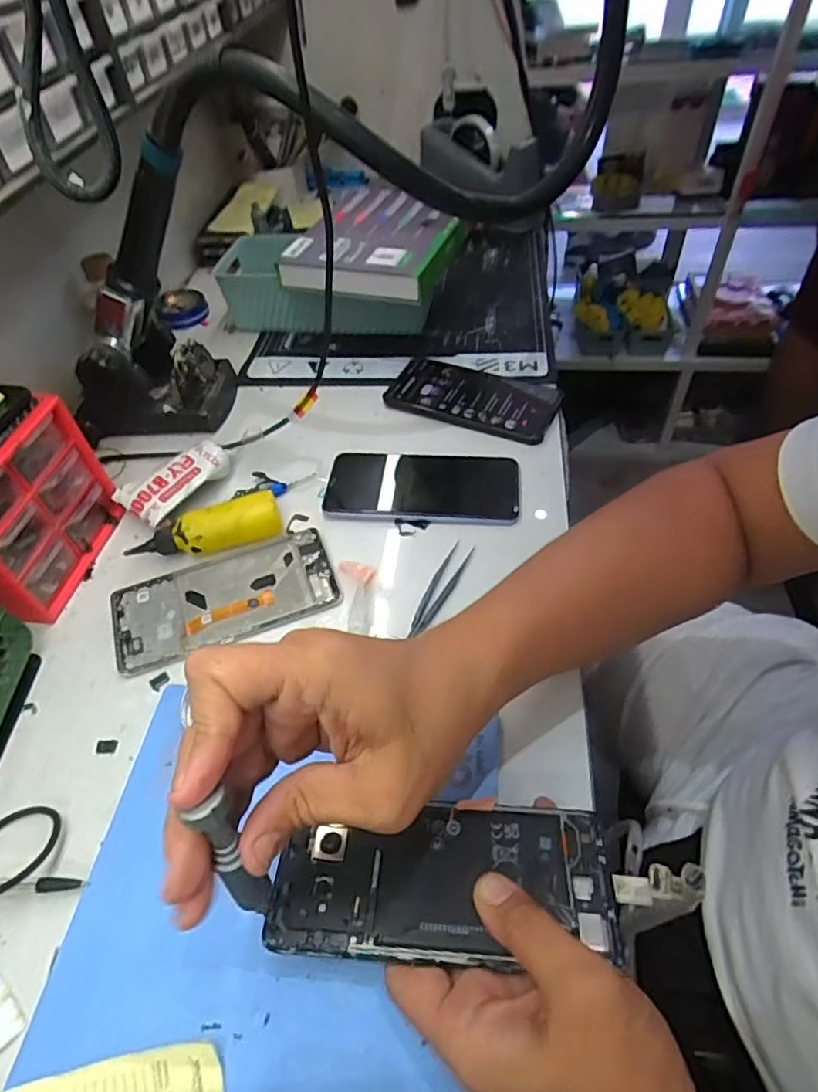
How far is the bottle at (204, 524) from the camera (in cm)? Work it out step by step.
Edge pixels: (124, 553), (279, 509)
True span across the view: about 12.9 cm
Span in the image = sqrt((279 - 124)^2 + (553 - 509)^2) = 161 px
Focal length: about 590 px
Distance = focal length * true span / span in the image = 590 * 12.9 / 161 = 47.3 cm
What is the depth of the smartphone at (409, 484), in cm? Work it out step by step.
Edge pixels: (326, 486), (520, 492)
True span across the view: about 16.6 cm
Span in the image = sqrt((520 - 326)^2 + (492 - 486)^2) = 194 px
Distance = focal length * true span / span in the image = 590 * 16.6 / 194 = 50.5 cm
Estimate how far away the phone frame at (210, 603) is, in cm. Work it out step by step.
Edge pixels: (114, 638), (331, 564)
True span across the view: about 17.2 cm
Span in the image = sqrt((331 - 114)^2 + (638 - 564)^2) = 229 px
Distance = focal length * true span / span in the image = 590 * 17.2 / 229 = 44.3 cm
